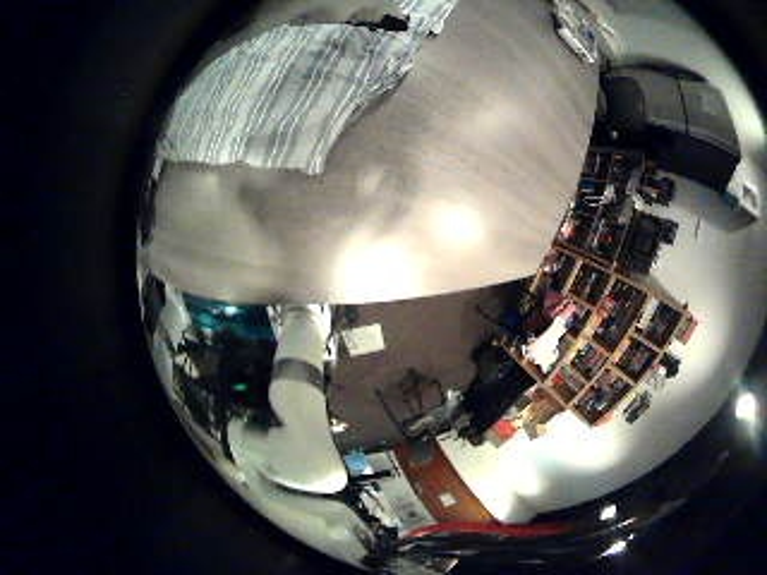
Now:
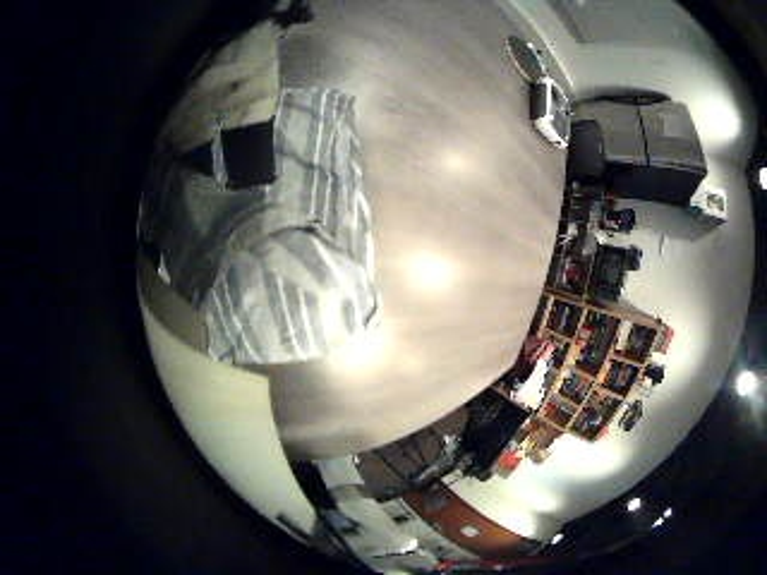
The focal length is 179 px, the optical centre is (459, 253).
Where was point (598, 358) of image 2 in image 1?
[617, 333]
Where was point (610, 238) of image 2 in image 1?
[646, 204]
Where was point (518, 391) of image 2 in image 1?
[531, 345]
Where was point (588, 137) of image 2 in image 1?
[629, 95]
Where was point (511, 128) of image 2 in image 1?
[533, 26]
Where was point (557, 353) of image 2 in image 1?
[576, 320]
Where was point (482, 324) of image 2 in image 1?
[505, 172]
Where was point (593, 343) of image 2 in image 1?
[615, 316]
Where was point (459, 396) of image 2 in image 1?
[468, 268]
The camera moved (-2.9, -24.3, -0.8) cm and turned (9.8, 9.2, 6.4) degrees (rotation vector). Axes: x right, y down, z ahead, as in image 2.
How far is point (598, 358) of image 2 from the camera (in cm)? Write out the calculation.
Same point in image 1: (617, 333)
Lens distortion: too large to triangulate
Estimated depth ≈ 145.3 cm
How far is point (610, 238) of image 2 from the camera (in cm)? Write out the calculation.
Same point in image 1: (646, 204)
Lens distortion: too large to triangulate
Estimated depth ≈ 142.5 cm
